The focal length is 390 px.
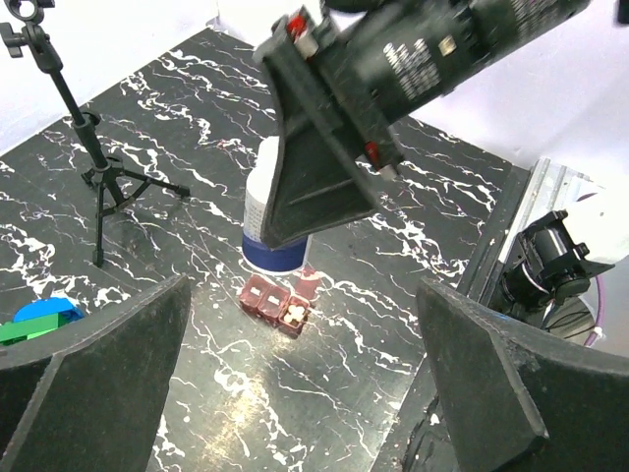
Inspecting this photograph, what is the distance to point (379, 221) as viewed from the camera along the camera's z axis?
0.593 m

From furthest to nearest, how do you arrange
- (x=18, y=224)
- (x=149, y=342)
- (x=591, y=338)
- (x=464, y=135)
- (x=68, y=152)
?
1. (x=464, y=135)
2. (x=68, y=152)
3. (x=18, y=224)
4. (x=591, y=338)
5. (x=149, y=342)

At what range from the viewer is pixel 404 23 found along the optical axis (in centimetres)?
18.0

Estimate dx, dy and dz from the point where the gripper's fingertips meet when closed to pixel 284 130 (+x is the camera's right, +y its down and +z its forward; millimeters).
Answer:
(-9, -72, 40)

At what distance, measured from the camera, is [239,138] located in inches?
26.32

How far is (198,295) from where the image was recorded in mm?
506

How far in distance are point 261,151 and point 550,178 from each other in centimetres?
62.5

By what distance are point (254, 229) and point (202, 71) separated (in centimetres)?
62.9

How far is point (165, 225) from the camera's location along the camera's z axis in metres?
0.561

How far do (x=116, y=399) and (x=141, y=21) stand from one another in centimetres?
81.4

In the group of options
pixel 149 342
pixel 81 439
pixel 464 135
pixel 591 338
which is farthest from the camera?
pixel 464 135

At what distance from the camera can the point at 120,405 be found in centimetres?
9.5

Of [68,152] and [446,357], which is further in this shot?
[68,152]

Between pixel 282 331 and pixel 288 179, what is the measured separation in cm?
31.2

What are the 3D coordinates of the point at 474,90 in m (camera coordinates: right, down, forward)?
(0.290, -0.258, 0.664)

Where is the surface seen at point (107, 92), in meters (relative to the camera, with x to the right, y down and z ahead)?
(-0.371, -0.271, 0.708)

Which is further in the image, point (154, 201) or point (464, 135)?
point (464, 135)

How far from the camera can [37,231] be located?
0.540 m

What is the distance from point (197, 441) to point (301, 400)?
0.121 m

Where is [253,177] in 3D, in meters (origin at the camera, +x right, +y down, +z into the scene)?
(-0.035, -0.039, 0.247)

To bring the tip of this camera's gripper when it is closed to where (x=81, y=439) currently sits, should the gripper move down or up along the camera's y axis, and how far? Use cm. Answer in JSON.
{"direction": "down", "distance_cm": 2.3}

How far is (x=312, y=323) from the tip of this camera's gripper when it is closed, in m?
0.360

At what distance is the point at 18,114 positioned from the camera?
0.607 metres

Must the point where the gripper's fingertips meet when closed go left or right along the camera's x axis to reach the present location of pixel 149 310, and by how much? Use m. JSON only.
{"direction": "left", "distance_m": 0.044}

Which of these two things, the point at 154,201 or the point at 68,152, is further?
the point at 68,152

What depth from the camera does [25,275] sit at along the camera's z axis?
50.3cm

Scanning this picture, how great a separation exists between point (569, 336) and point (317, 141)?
1.650 ft
